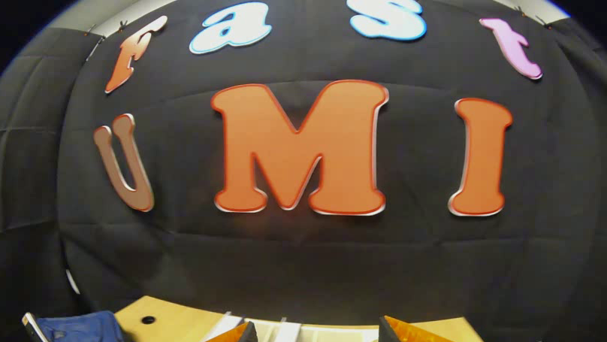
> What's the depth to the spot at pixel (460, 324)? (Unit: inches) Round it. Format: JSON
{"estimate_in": 18}
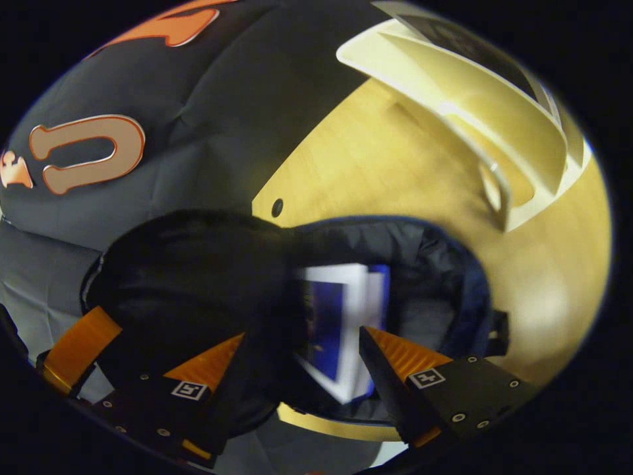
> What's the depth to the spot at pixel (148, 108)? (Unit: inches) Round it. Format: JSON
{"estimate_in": 9}
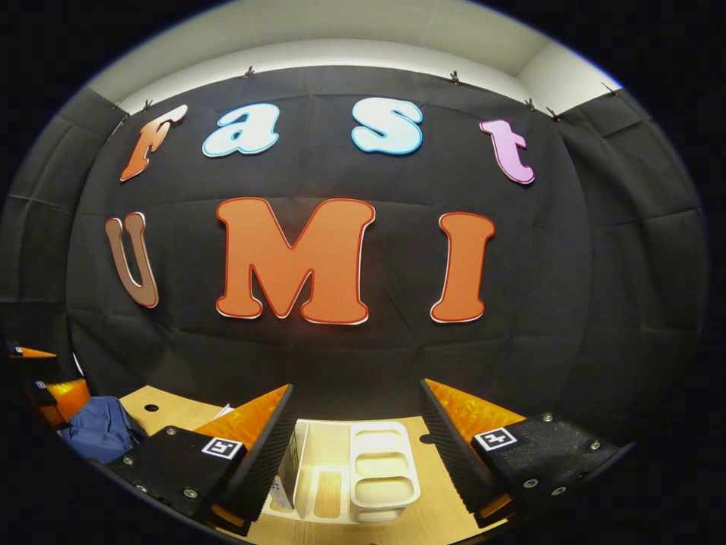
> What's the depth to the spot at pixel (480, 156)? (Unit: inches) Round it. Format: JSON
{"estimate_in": 23}
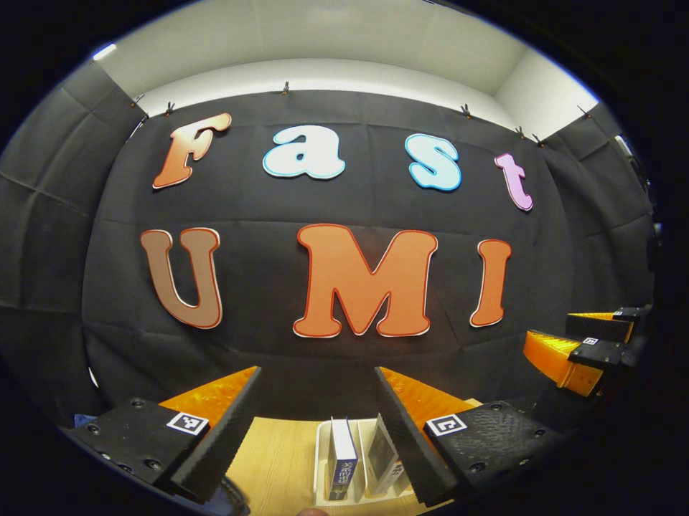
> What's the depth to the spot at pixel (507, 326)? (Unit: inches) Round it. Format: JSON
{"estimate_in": 24}
